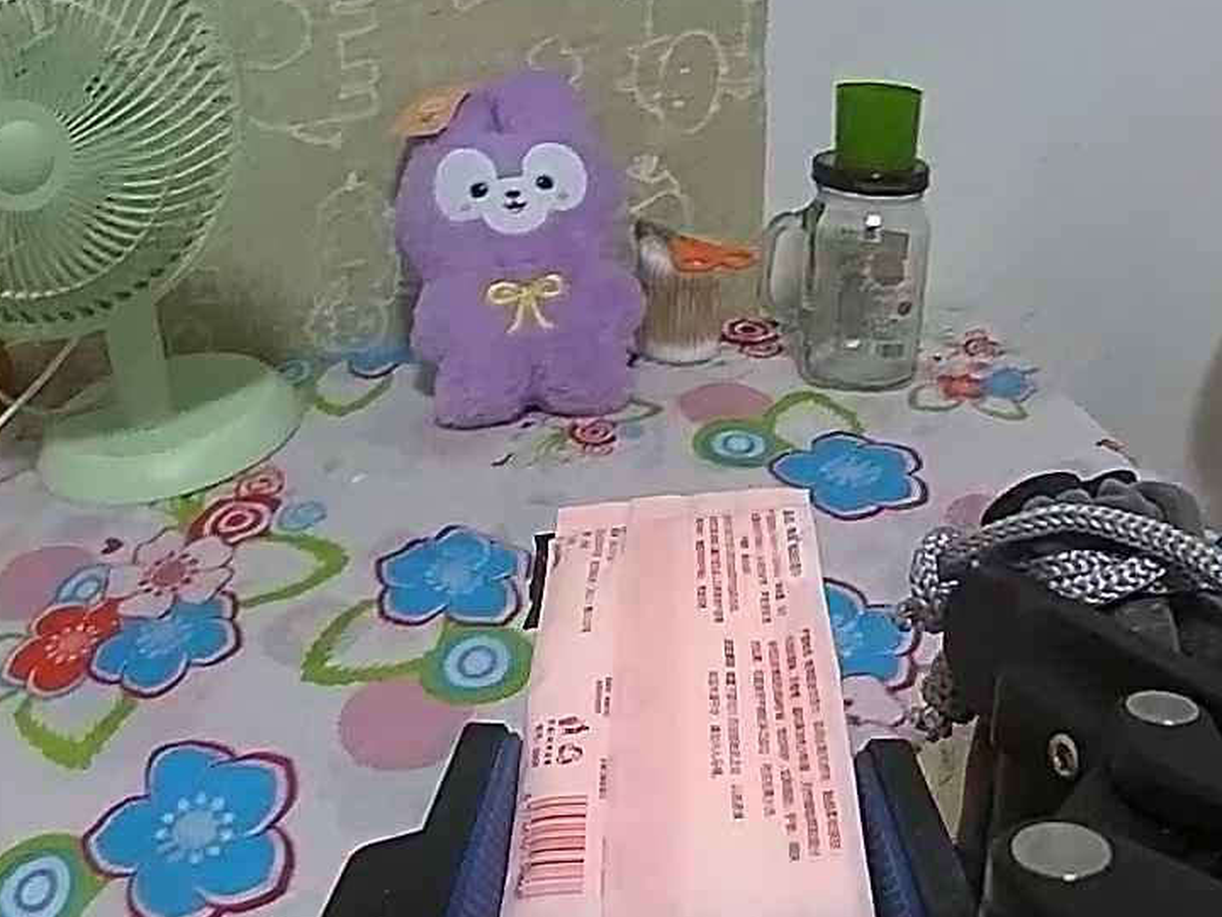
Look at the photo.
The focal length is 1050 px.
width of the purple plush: 127 millimeters
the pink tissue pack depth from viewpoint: 98 millimeters
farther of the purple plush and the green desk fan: the purple plush
